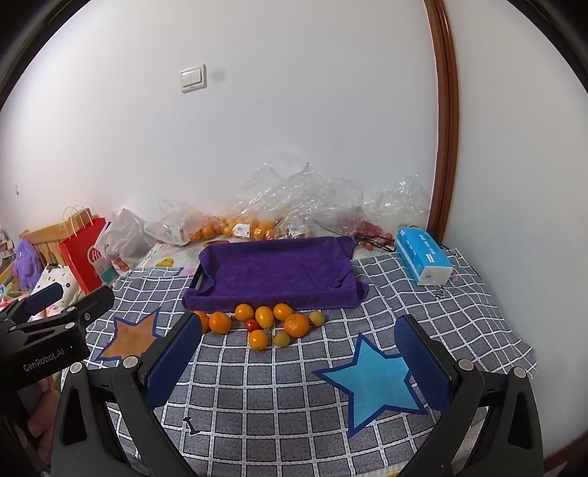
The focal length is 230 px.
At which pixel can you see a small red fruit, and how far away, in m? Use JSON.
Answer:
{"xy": [252, 324], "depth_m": 0.367}

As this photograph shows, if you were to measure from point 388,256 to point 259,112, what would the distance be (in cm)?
54.1

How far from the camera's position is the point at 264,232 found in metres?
0.64

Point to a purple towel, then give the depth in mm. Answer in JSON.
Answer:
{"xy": [274, 270], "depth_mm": 518}

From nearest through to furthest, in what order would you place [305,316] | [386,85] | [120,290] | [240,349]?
[240,349] → [305,316] → [120,290] → [386,85]

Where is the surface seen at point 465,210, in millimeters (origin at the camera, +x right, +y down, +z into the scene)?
(515, -125, 555)

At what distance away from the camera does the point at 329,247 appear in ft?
1.82

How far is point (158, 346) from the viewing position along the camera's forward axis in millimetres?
73

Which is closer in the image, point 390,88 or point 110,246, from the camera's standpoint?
point 390,88

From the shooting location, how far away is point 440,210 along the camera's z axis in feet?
2.19

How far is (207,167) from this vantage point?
650mm

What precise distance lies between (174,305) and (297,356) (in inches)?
10.93

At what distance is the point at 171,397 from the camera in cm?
24.8

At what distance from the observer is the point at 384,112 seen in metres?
0.56

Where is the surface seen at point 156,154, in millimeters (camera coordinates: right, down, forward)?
(-489, -329, 616)

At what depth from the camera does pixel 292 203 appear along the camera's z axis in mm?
633

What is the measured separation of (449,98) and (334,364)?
78.7 cm

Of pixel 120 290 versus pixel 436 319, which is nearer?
pixel 436 319

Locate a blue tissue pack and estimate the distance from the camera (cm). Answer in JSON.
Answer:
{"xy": [423, 261], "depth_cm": 42.3}

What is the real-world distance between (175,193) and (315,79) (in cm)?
58.9
